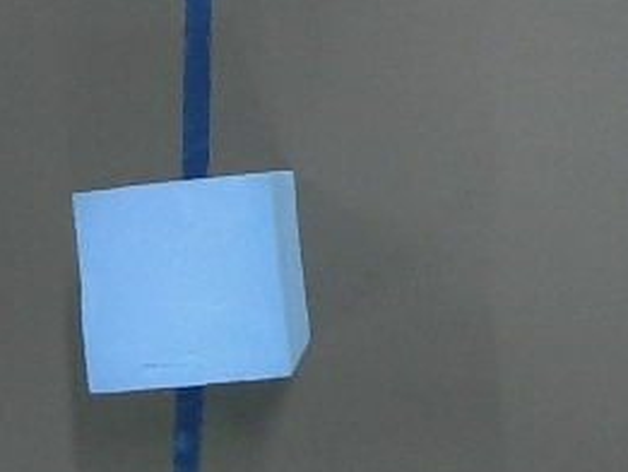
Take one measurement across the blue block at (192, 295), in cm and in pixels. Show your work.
True span ≈ 6.1 cm
Endpoints: (181, 180), (201, 384)
Span in the image = √((201 − 181)² + (384 − 180)²) = 205 px
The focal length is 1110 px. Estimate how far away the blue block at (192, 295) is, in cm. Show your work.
Depth = focal length × true span ÷ span in the image = 1110 × 6.1 ÷ 205 = 33.0 cm
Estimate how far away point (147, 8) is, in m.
0.40
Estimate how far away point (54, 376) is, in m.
0.40
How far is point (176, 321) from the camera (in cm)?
33.2
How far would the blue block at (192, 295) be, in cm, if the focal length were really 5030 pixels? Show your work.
Depth = focal length × true span ÷ span in the image = 5030 × 6.1 ÷ 205 = 149.7 cm
